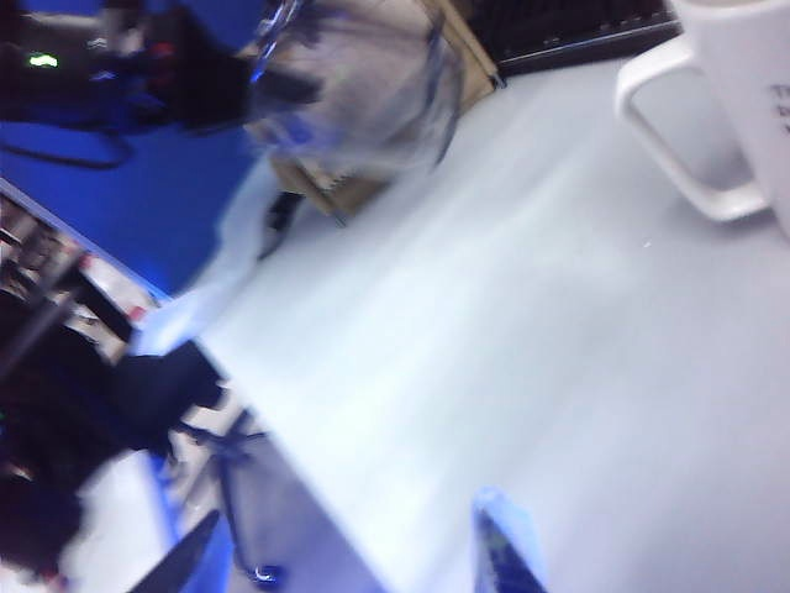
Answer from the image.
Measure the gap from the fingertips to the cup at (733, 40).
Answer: 15.9 cm
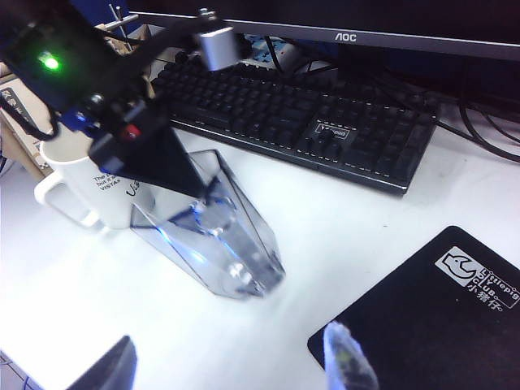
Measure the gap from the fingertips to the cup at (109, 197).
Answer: 35.2 cm
